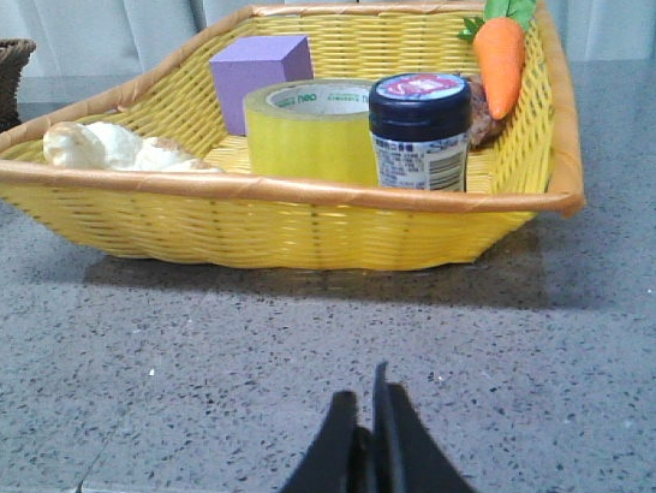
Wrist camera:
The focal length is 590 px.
[request] If the tape at 309,131 started tipping sideways toward the dark blue jar at 419,131, which side of the tape at 309,131, right or left as the camera sees it, would need a brace?
[reply] right
[request] Sweeping the purple block at 257,72 farther from the toy carrot at 501,60: fingers go on which side of the purple block at 257,72, right or left, in the camera view?
[reply] right
[request] If x-coordinates increased from the right edge toward the left edge, would the toy carrot at 501,60 have a lower x-coordinate than the purple block at 257,72?
[reply] yes
[request] A list sorted from nearest to farthest from the camera puts the purple block at 257,72 before the dark blue jar at 419,131. Is that order correct or wrong?
[reply] wrong
[request] If the arm was aimed at the tape at 309,131 but stopped at the dark blue jar at 419,131, on which side of its target did it miss, right or left?
[reply] right
